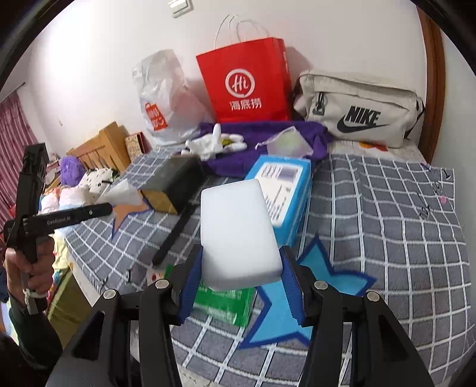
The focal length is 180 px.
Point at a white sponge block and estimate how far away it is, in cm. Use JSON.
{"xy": [242, 257], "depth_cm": 10.1}
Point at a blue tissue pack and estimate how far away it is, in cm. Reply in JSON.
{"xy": [285, 179], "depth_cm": 24.8}
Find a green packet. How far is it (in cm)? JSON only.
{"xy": [230, 307], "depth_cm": 19.1}
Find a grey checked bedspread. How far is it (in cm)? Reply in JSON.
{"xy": [380, 218], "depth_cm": 21.8}
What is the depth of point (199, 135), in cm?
49.8
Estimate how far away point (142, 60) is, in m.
0.34
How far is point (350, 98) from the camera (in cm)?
32.5
